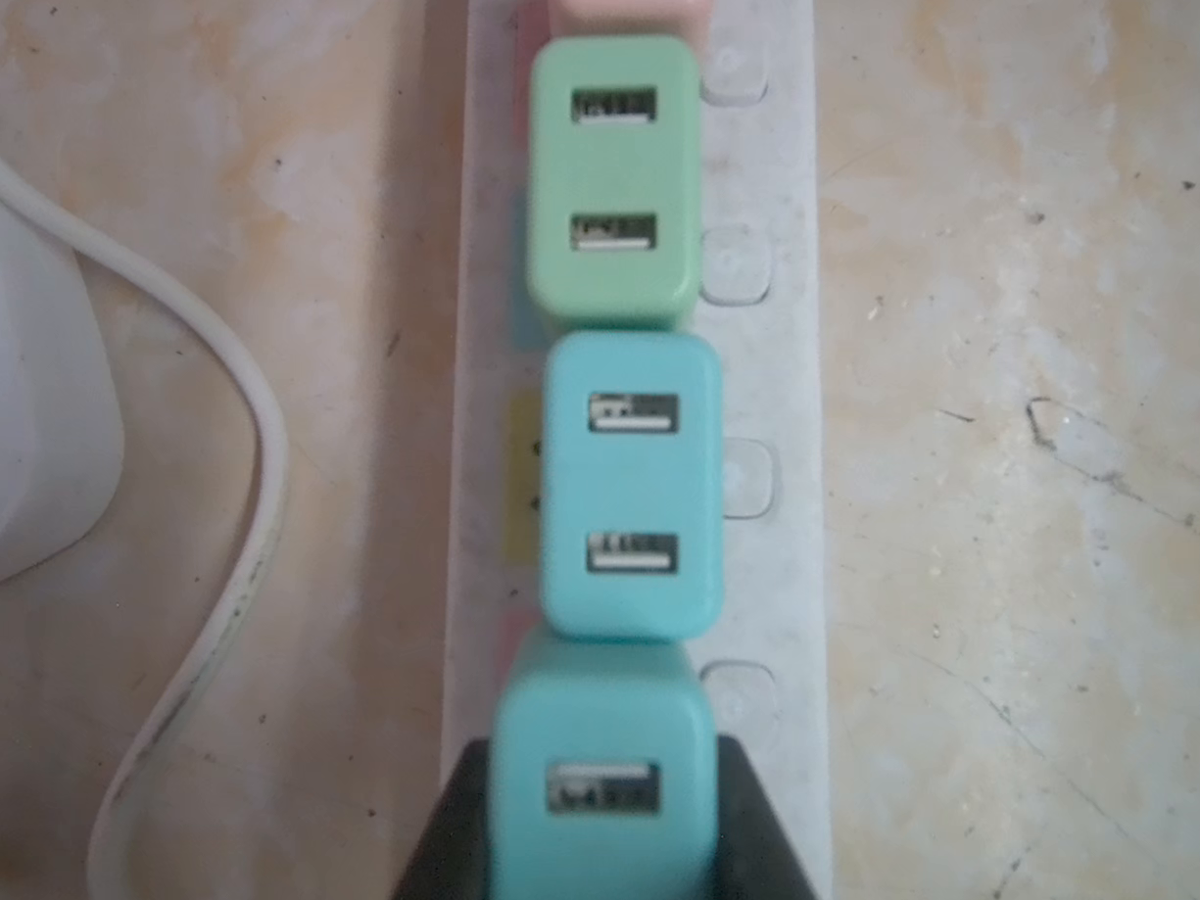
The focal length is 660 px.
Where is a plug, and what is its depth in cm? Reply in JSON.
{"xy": [603, 741], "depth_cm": 7.3}
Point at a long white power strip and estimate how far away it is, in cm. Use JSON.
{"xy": [760, 651], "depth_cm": 13.3}
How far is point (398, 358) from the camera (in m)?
0.17
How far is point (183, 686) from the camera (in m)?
0.16
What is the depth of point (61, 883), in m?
0.16
